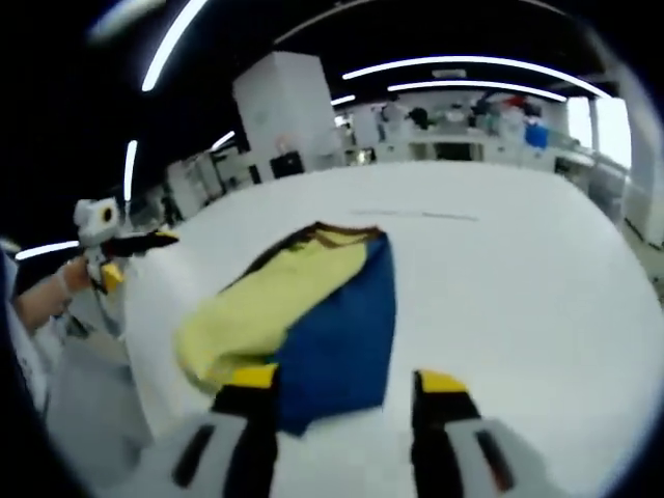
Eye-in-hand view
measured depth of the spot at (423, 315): 21cm.
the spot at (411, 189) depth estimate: 56cm.
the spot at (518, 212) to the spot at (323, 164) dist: 285cm.
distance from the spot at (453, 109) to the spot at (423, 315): 648cm.
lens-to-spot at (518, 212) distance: 34cm.
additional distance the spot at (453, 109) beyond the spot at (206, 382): 393cm.
